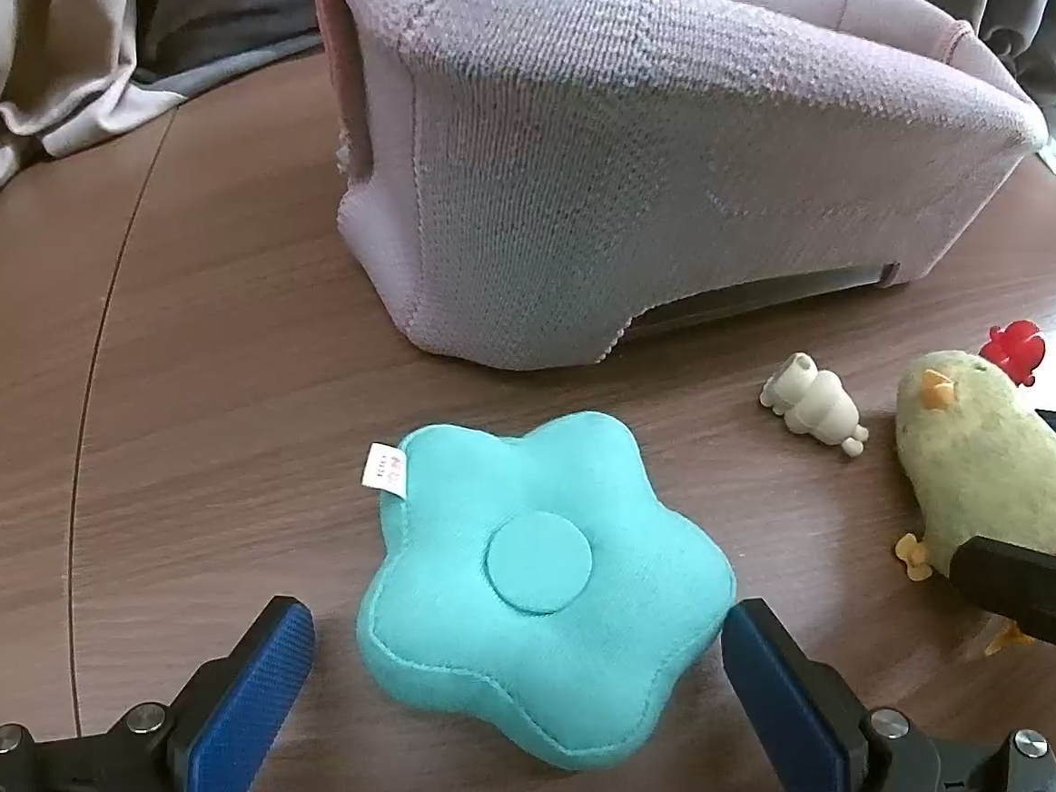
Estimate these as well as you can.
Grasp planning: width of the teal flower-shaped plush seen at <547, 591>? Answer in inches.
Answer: about 3 in
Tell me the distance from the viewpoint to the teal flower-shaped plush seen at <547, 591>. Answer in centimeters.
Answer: about 10 cm
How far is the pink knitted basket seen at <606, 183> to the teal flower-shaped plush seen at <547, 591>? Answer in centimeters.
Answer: about 8 cm
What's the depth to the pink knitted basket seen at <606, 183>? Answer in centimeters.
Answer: about 9 cm
